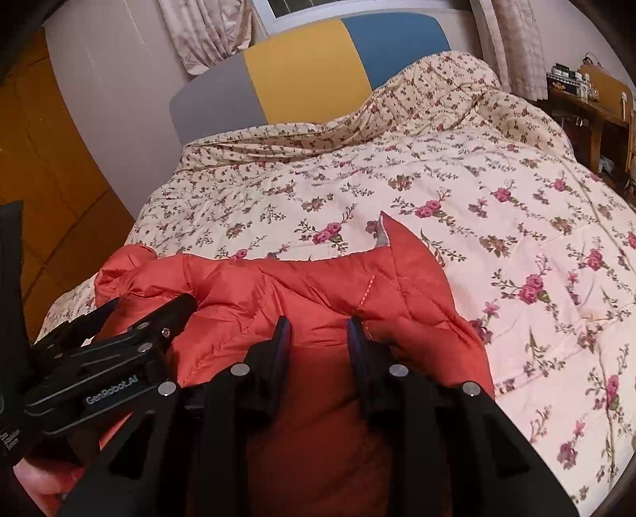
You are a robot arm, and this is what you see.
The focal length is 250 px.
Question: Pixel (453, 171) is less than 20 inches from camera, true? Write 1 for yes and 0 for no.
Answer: 1

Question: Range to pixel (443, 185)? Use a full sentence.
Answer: From the lens, pixel (443, 185) is about 8.8 inches away.

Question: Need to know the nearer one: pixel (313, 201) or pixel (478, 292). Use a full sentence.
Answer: Of pixel (313, 201) and pixel (478, 292), the camera is closer to pixel (478, 292).

